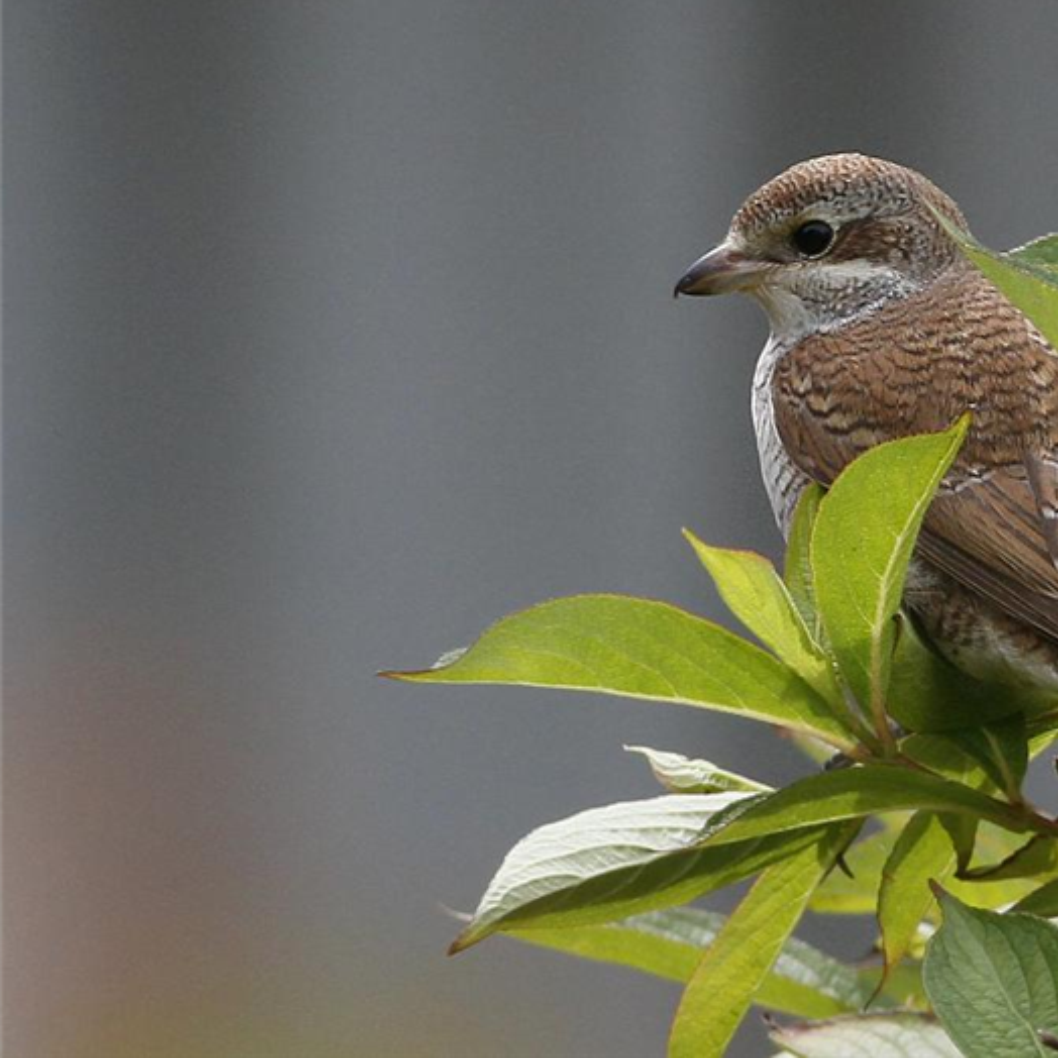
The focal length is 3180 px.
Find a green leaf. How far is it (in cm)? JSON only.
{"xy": [637, 661], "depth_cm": 56.2}
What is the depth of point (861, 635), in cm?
57.7
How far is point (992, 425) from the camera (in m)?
0.852
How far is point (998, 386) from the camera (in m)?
0.863
